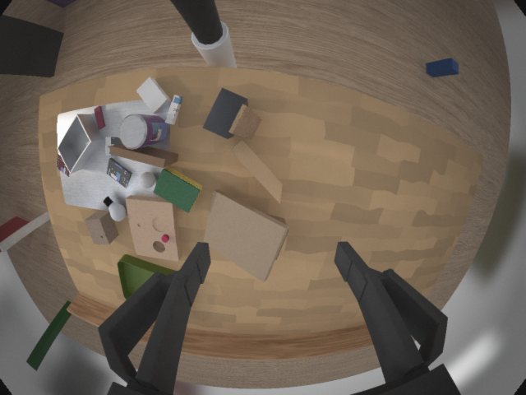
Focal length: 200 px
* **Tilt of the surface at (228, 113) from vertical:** 90 degrees
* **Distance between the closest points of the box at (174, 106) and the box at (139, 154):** 68 mm
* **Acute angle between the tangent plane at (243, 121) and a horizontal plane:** 74 degrees
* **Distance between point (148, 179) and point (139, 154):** 86 mm
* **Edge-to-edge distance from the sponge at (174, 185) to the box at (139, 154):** 17 mm
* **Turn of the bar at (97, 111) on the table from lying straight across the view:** 76 degrees
